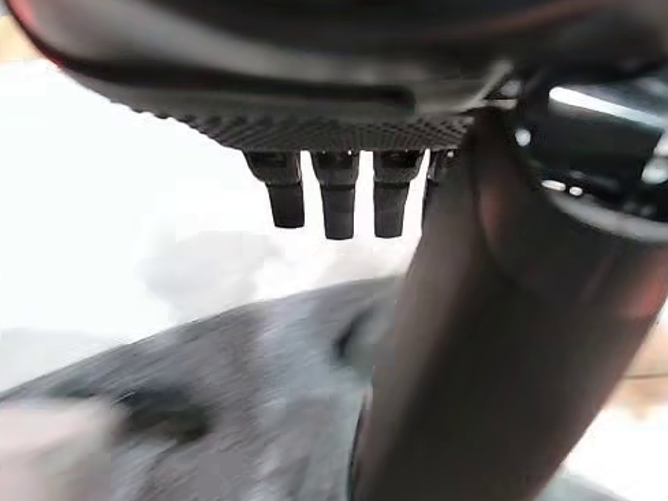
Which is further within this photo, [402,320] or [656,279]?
[402,320]

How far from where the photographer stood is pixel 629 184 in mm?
56

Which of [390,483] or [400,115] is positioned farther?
[390,483]

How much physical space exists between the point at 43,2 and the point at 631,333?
91 mm

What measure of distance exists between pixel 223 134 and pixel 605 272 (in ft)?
0.231

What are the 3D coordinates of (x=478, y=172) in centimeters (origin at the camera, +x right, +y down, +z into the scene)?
(2.1, -1.1, 6.0)

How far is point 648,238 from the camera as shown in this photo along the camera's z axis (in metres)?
0.050

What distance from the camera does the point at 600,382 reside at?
0.064 m

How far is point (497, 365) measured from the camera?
0.222 ft

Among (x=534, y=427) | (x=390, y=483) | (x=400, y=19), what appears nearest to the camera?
(x=400, y=19)

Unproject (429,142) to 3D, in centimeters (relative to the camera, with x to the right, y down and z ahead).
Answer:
(1.9, -2.2, 8.3)

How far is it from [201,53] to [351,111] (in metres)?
0.022

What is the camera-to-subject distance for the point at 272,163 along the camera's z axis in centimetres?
12.1

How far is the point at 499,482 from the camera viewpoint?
0.079 meters

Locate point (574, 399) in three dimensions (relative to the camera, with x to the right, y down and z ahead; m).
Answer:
(0.040, 0.025, 0.066)

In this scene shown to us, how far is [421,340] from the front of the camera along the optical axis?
7.7 centimetres

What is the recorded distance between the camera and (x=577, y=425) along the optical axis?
69 mm

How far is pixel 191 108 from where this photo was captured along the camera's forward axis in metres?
0.070

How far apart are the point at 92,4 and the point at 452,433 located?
0.088m

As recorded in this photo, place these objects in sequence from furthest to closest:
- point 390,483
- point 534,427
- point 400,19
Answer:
point 390,483
point 534,427
point 400,19

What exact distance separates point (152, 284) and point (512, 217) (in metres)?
0.645

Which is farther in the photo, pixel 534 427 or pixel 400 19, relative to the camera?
pixel 534 427
